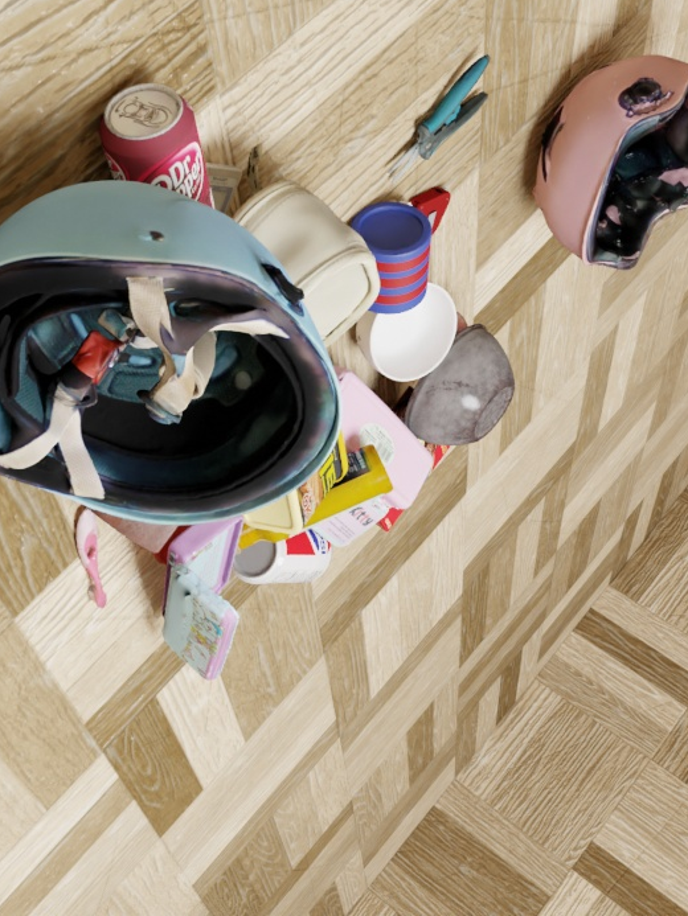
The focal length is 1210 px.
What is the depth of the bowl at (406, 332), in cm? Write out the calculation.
Edges: (367, 358), (457, 313)
True size ≈ 10.4 cm
Size in pixels = √((457 - 367)² + (358 - 313)²) = 101 px
Depth = focal length · true size / size in pixels = 1210 · 10.4 / 101 = 124.6 cm
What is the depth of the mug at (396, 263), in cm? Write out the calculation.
Edges: (390, 200), (390, 313)
True size ≈ 10.7 cm
Size in pixels = 313 - 200 = 113 px
Depth = focal length · true size / size in pixels = 1210 · 10.7 / 113 = 114.6 cm
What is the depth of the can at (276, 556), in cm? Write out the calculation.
Edges: (232, 571), (331, 552)
True size ≈ 10.8 cm
Size in pixels = √((331 - 232)² + (571 - 552)²) = 101 px
Depth = focal length · true size / size in pixels = 1210 · 10.8 / 101 = 129.4 cm
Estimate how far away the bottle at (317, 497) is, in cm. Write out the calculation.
Edges: (238, 543), (387, 472)
True size ≈ 16.5 cm
Size in pixels = √((387 - 238)² + (543 - 472)²) = 165 px
Depth = focal length · true size / size in pixels = 1210 · 16.5 / 165 = 121.0 cm
